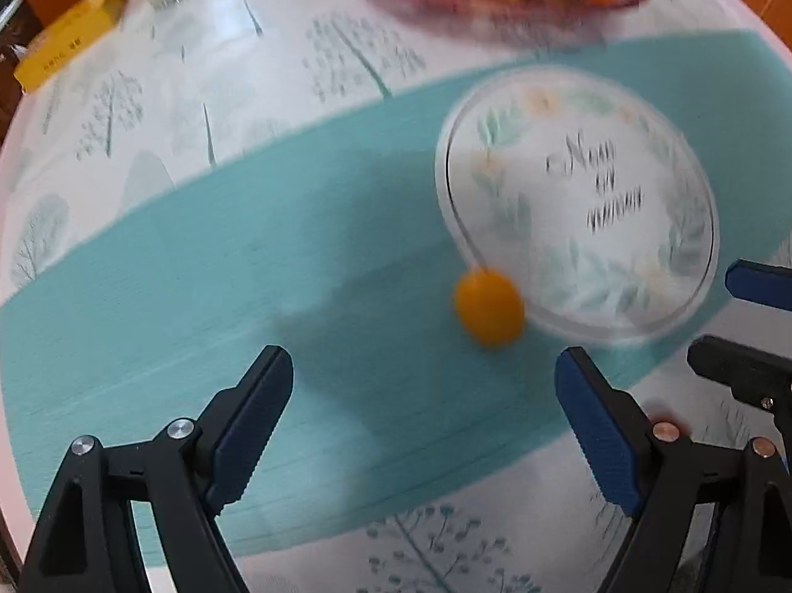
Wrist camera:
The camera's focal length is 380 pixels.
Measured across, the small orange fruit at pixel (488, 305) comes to 1.2 in.
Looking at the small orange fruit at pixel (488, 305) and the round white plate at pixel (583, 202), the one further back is the round white plate.
